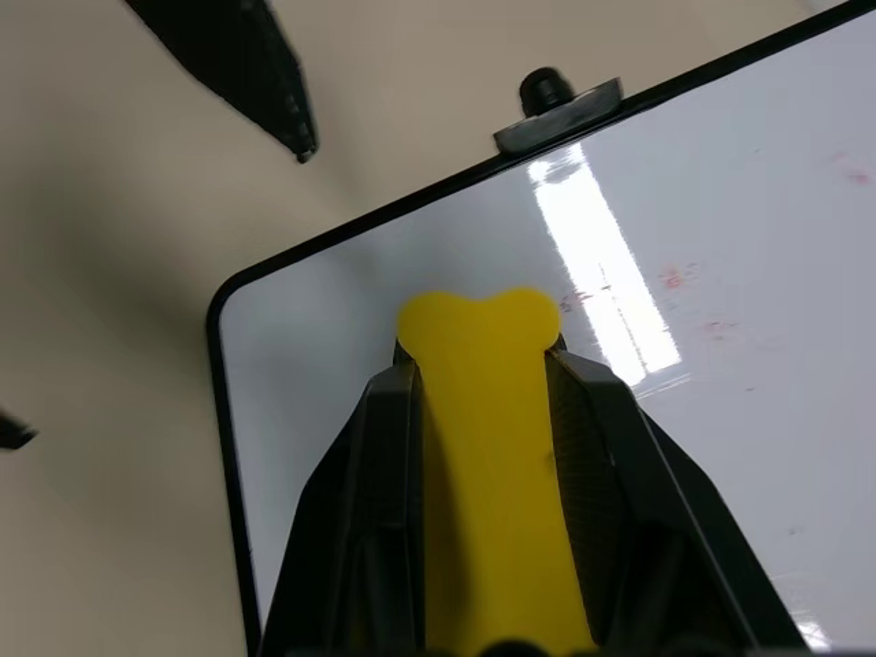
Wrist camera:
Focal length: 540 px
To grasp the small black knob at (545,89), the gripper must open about 11 mm.
